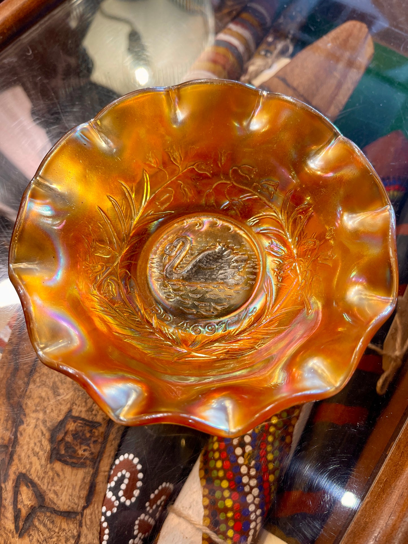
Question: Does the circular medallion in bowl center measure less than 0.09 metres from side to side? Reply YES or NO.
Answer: YES.

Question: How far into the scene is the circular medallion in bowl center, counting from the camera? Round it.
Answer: ~0.25 metres.

